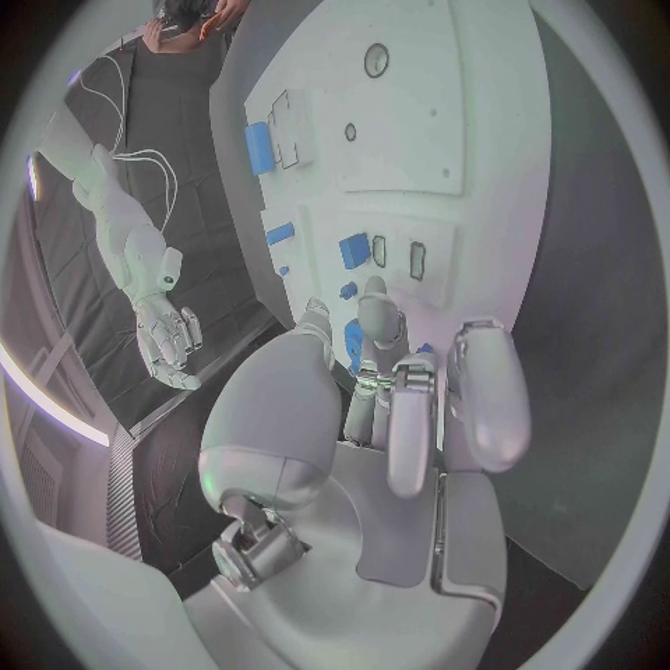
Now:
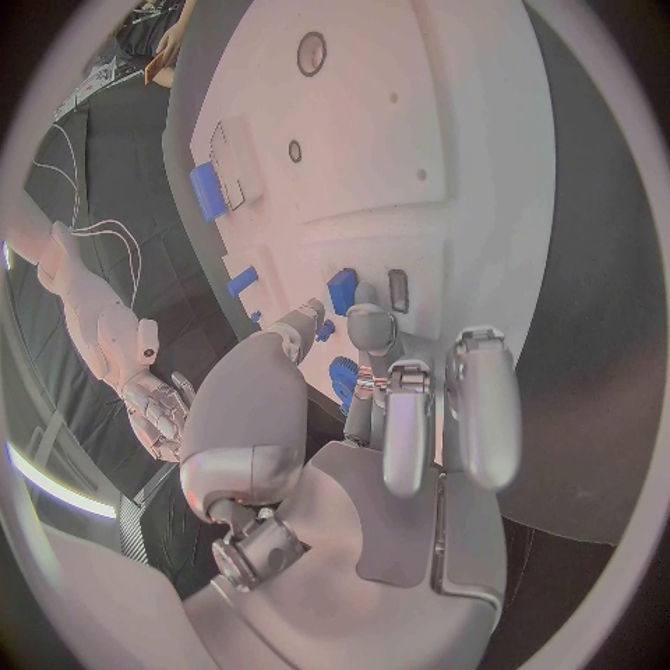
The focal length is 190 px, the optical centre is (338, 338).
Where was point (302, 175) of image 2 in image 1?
[353, 152]
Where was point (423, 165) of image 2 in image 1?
[448, 166]
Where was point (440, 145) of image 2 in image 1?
[461, 154]
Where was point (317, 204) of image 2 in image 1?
[361, 179]
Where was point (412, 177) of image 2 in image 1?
[439, 173]
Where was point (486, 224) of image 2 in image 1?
[490, 219]
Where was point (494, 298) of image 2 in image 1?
[492, 280]
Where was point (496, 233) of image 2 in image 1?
[497, 228]
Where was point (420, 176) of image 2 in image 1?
[445, 174]
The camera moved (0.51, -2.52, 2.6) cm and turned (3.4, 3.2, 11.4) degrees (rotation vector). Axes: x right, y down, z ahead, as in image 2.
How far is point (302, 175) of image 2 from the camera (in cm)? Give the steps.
Match in image 1: (353, 152)
Lens distortion: too large to triangulate
Depth by eye: about 10.8 cm
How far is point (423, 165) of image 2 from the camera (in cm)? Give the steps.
Match in image 1: (448, 166)
Lens distortion: too large to triangulate
Depth by eye: about 6.5 cm
